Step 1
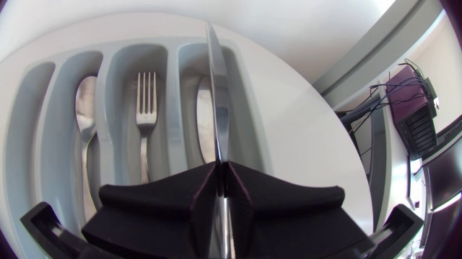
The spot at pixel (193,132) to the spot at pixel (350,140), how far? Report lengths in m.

0.279

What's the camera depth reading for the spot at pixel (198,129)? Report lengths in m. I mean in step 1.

0.168

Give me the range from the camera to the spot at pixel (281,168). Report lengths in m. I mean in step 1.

0.180

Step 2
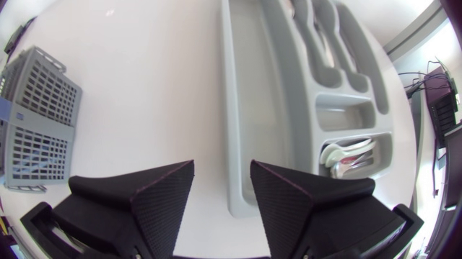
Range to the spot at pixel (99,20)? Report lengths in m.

0.210

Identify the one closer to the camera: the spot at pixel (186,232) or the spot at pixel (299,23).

spot at pixel (186,232)

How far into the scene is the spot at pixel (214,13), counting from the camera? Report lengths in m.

0.225

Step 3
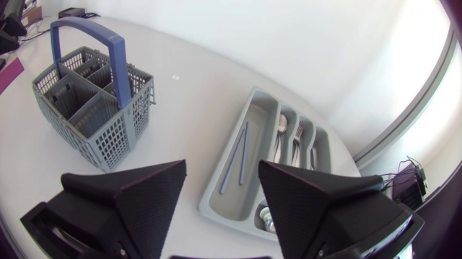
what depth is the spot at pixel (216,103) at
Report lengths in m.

0.434

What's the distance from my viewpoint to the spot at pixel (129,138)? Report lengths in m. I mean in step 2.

0.166

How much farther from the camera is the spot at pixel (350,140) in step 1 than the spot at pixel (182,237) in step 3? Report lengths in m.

0.037

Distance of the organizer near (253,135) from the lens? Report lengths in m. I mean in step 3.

0.402

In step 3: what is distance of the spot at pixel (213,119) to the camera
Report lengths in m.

0.392

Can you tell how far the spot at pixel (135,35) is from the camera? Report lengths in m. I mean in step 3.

0.542

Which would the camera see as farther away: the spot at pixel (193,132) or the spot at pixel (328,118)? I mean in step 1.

spot at pixel (328,118)

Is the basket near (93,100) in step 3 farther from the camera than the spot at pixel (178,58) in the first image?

Yes.

